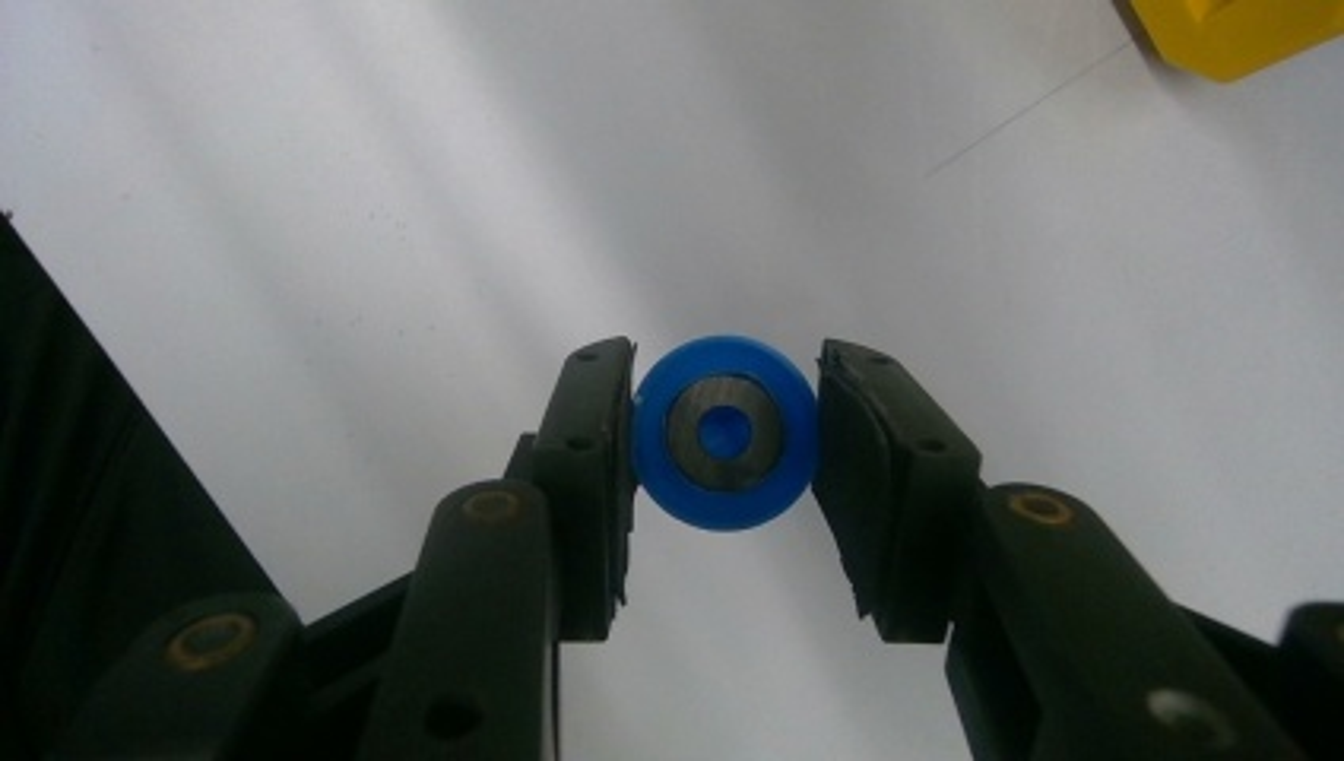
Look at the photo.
(1) At what distance from the camera does the small blue wheel appear?
Solution: about 0.089 m
(2) Would you mind estimating how wide the small blue wheel is?
Solution: about 0.024 m
